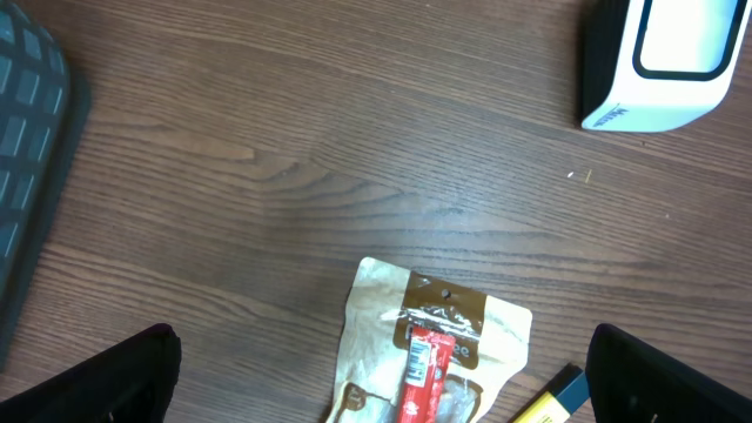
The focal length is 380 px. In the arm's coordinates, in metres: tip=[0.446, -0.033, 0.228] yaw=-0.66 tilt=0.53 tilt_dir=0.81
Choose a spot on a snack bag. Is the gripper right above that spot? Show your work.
Snack bag: pixel (401, 300)
Where the gripper would land: (361, 271)
Gap right in the picture ≈ 0.033 m
Gap up in the picture ≈ -0.023 m
Picture right, in the arm's axes = (cos(yaw), sin(yaw)) = (cos(-0.66), sin(-0.66)) = (0.790, -0.613)
Picture up, in the arm's axes = (-sin(yaw), cos(yaw)) = (0.613, 0.790)
Move = gap right · picture right + gap up · picture up = 0.033 · (0.790, -0.613) + (-0.023) · (0.613, 0.790) = (0.012, -0.038) m
Target = tip + move = (0.446, -0.033) + (0.012, -0.038) = (0.458, -0.071) m
Distance to move = √(0.012² + (-0.038)²) = 0.040 m
Lined up (within 0.02 m)? 0.040 ≥ 0.02, so no
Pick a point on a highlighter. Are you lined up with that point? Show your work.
Highlighter: pixel (562, 398)
Where the gripper would land: (361, 271)
Gap right in the picture ≈ 0.167 m
Gap up in the picture ≈ -0.103 m
Picture right, in the arm's axes = (cos(yaw), sin(yaw)) = (cos(-0.66), sin(-0.66)) = (0.790, -0.613)
Picture up, in the arm's axes = (-sin(yaw), cos(yaw)) = (0.613, 0.790)
Move = gap right · picture right + gap up · picture up = 0.167 · (0.790, -0.613) + (-0.103) · (0.613, 0.790) = (0.069, -0.184) m
Target = tip + move = (0.446, -0.033) + (0.069, -0.184) = (0.515, -0.217) m
Distance to move = √(0.069² + (-0.184)²) = 0.197 m
Lined up (within 0.02 m)? 0.197 ≥ 0.02, so no
